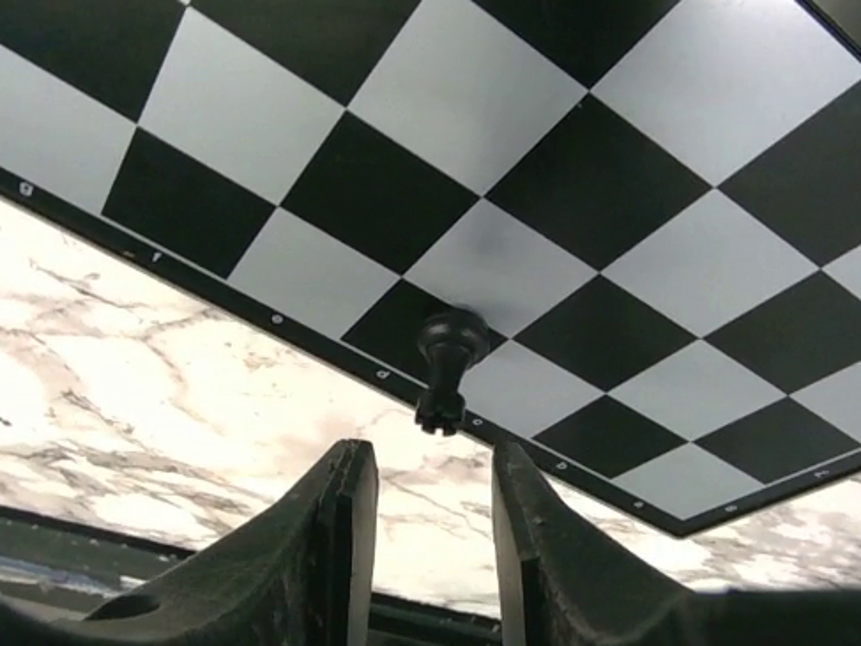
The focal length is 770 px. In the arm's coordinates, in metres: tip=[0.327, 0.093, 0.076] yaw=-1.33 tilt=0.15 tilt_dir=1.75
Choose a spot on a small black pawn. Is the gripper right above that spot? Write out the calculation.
Small black pawn: pixel (457, 333)
Where the gripper would land: (465, 291)
Error right in the image ≈ -0.002 m
Error up in the image ≈ -0.011 m
Image right, in the arm's axes = (cos(yaw), sin(yaw)) = (cos(-1.33), sin(-1.33)) = (0.238, -0.971)
Image up, in the arm's axes = (-sin(yaw), cos(yaw)) = (0.971, 0.238)
Move = error right × image right + error up × image up = -0.002 × (0.238, -0.971) + (-0.011) × (0.971, 0.238) = (-0.011, -0.001) m
Goal = tip + move = (0.327, 0.093) + (-0.011, -0.001) = (0.316, 0.092) m
Distance to move = √((-0.011)² + (-0.001)²) = 0.011 m
Lined up (within 0.02 m)? 0.011 < 0.02, so yes
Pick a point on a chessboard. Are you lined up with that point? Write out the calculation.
Chessboard: pixel (784, 163)
Where the gripper would land: (465, 291)
Error right in the image ≈ 0.059 m
Error up in the image ≈ 0.041 m
Image right, in the arm's axes = (cos(yaw), sin(yaw)) = (cos(-1.33), sin(-1.33)) = (0.238, -0.971)
Image up, in the arm's axes = (-sin(yaw), cos(yaw)) = (0.971, 0.238)
Move = error right × image right + error up × image up = 0.059 × (0.238, -0.971) + 0.041 × (0.971, 0.238) = (0.054, -0.048) m
Goal = tip + move = (0.327, 0.093) + (0.054, -0.048) = (0.381, 0.045) m
Distance to move = √(0.054² + (-0.048)²) = 0.072 m
Lined up (within 0.02 m)? 0.072 ≥ 0.02, so no
